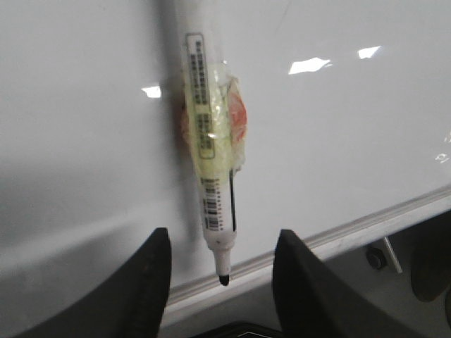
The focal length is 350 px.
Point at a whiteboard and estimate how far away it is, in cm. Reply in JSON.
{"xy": [349, 137], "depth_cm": 20.0}
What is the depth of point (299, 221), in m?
0.206
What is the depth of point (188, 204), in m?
0.168
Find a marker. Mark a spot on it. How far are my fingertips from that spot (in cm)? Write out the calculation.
Where the fingertips would meet: at (224, 253), depth ≈ 11.6 cm
Marker: at (207, 77), depth ≈ 12.9 cm
Forward = object depth - fingertip depth = 12.9 - 11.6 = 1.3 cm
Right of the fingertips ≈ -0.6 cm
Down from the fingertips ≈ -6.2 cm
Distance = √(forward² + right² + down²) = √(1.3² + (-0.6)² + (-6.2)²) = 6.4 cm
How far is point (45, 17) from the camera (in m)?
0.117
